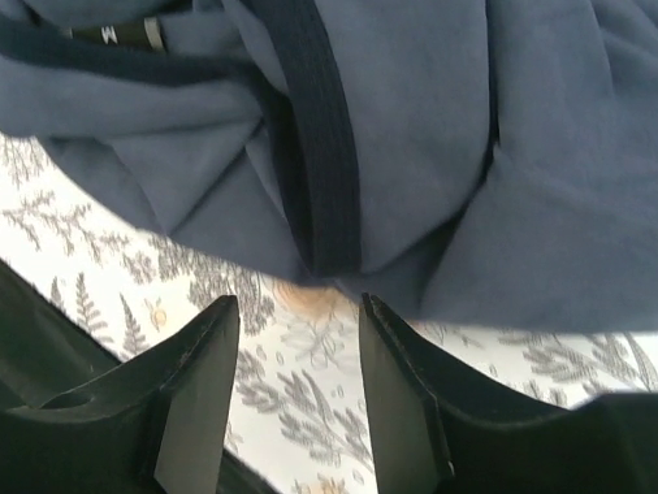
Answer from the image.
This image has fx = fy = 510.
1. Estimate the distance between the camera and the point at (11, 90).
204 millimetres
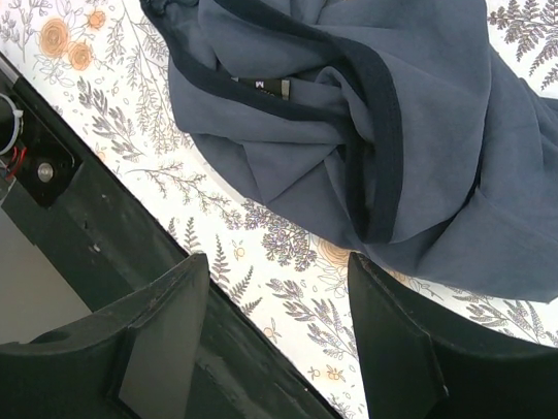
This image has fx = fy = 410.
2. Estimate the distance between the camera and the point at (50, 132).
415 millimetres
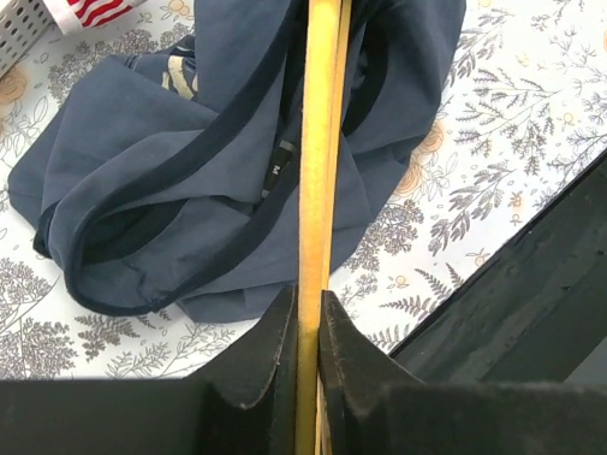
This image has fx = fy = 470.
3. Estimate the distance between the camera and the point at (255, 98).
270 millimetres
